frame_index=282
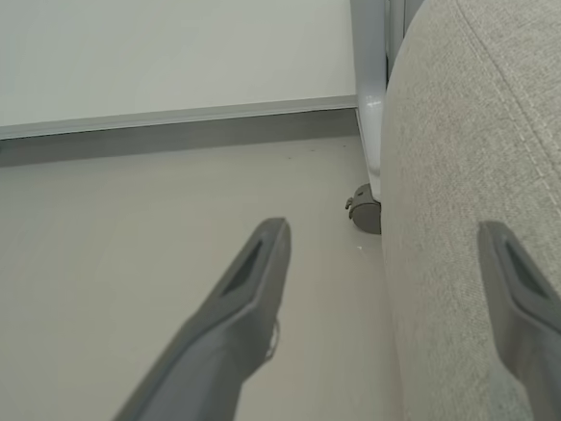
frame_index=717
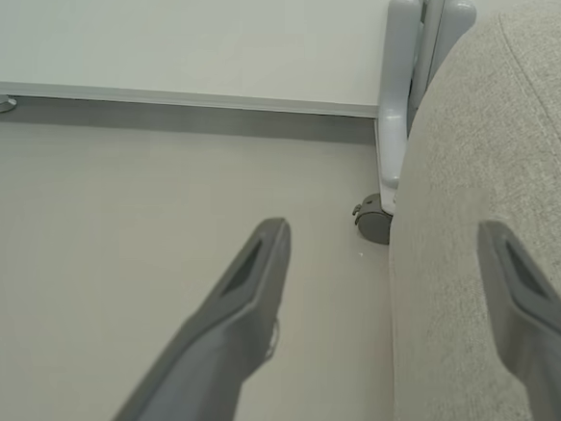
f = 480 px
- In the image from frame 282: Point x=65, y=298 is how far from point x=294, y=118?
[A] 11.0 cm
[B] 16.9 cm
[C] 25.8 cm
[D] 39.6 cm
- [D]
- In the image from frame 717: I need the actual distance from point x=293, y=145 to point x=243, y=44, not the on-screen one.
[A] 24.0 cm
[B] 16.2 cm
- [B]
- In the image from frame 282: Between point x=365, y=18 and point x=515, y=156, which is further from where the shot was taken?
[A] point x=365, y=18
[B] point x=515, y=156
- [A]
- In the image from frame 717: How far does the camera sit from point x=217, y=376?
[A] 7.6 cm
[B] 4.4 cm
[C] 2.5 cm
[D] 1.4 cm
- [A]
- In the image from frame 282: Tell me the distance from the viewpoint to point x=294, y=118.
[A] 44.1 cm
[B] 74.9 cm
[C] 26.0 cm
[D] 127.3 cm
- [B]
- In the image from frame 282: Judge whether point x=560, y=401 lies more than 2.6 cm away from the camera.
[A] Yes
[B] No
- [A]
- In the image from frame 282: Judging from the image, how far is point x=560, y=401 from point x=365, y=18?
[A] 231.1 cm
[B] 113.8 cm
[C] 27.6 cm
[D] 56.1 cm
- [D]
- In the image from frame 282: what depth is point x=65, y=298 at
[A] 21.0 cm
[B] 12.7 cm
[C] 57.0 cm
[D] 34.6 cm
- [C]
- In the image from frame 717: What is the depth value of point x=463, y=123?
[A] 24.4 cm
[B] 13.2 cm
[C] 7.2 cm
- [A]
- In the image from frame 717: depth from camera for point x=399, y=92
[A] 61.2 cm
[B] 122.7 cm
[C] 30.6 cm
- [A]
